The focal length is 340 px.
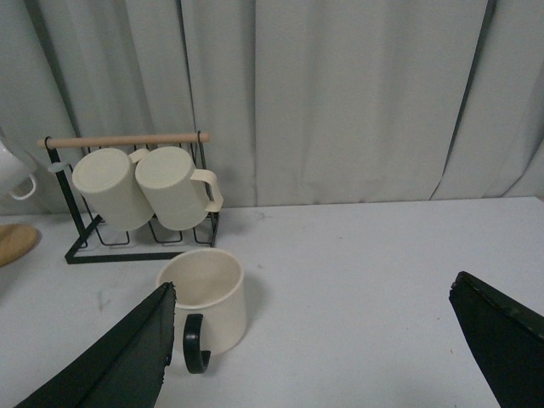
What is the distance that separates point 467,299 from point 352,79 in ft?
1.55

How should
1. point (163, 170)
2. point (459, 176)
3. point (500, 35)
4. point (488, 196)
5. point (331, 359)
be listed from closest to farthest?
1. point (331, 359)
2. point (163, 170)
3. point (500, 35)
4. point (459, 176)
5. point (488, 196)

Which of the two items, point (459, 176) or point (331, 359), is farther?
point (459, 176)

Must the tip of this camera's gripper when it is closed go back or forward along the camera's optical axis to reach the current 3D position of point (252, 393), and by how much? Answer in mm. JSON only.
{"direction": "forward", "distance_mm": 239}

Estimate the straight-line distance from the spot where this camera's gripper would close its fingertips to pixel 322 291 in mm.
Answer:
376

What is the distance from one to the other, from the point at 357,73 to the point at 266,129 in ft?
0.53

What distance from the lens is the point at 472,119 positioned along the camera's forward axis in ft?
1.77

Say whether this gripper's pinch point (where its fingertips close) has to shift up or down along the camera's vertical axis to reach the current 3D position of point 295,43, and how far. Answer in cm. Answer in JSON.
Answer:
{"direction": "up", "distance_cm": 25.2}

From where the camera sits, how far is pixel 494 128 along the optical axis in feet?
1.81

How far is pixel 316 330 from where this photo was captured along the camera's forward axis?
0.41m

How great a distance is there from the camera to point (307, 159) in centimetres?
58.8

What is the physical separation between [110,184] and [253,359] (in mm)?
274

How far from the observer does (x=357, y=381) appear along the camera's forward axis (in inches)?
13.68

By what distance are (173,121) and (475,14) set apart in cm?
45.4

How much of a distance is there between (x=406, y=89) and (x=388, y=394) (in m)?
0.42

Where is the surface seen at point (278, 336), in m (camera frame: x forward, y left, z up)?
(0.399, -0.007, -0.152)

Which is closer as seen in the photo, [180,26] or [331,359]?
[331,359]

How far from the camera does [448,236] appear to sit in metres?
0.56

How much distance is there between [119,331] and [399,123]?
553mm

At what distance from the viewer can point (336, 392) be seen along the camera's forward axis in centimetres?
33.8

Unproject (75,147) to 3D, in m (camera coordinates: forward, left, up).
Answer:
(0.489, 0.287, 0.088)

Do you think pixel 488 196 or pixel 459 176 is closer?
pixel 459 176

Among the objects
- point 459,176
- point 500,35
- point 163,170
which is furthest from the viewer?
point 459,176

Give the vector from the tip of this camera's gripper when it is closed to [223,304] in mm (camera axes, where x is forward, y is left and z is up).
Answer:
(241, 57, -75)

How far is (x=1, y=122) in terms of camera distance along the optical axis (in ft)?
1.74

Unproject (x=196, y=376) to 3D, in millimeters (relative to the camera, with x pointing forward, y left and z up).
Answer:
(357, 80, -179)

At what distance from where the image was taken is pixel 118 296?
1.514 feet
